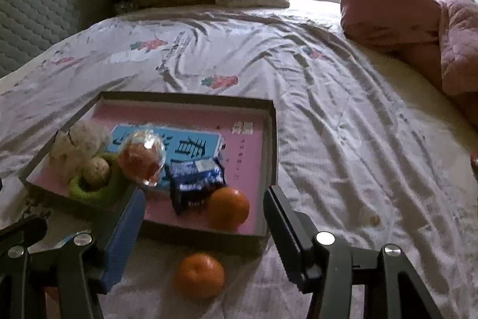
**Which fits the blank to make this true, farther from or closer to: 'the dark blue snack packet at [193, 180] is ___ the camera than the orange at [200, 277]'?**
Farther from.

**With only the camera's flash as light, would the dark blue snack packet at [193, 180] receive more flash light than the orange at [200, 277]?**
No.

**Sorting by position in the frame with the lowest in the image listed first, which of the orange at [200, 277] or the dark blue snack packet at [193, 180] comes first?**
The orange.

